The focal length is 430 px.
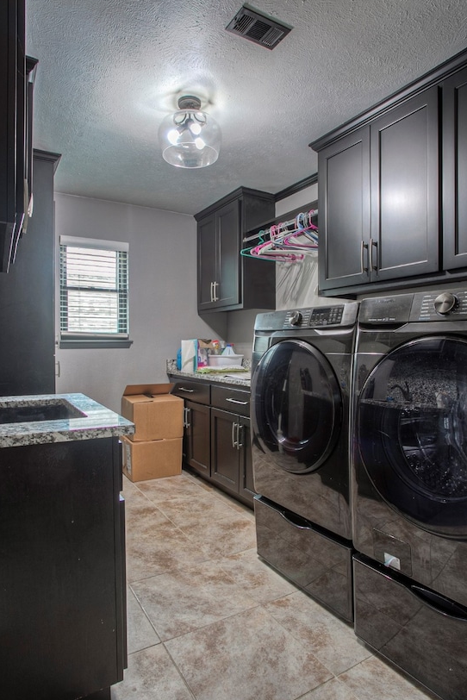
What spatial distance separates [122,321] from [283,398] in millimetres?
2325

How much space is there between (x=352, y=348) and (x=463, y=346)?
1.52 feet

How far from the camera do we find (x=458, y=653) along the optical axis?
134 cm

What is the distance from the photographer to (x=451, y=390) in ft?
4.50

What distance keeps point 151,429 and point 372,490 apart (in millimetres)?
2339

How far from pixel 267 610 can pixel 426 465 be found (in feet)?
3.35

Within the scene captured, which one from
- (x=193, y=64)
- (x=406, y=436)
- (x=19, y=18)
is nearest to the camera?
(x=19, y=18)

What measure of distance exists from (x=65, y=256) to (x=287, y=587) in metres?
3.08

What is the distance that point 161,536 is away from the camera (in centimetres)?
257

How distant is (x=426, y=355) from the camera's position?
1.44 metres

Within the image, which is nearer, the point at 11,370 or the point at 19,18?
the point at 19,18

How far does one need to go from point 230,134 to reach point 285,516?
223 cm

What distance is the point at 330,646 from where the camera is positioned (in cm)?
166

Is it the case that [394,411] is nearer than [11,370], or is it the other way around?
[394,411]

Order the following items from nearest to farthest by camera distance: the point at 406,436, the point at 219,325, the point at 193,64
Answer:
the point at 406,436 → the point at 193,64 → the point at 219,325

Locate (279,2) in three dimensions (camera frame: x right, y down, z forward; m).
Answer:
(0.17, -1.32, 1.63)

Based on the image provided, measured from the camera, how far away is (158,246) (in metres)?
4.11

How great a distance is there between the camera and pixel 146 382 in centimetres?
407

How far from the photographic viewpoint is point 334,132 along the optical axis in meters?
2.56

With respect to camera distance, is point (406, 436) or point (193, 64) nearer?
point (406, 436)

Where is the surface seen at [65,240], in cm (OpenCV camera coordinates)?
(-144, -94, 366)

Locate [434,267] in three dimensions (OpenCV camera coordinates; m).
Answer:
(0.95, -0.39, 2.02)

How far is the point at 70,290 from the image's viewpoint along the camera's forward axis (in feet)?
12.2
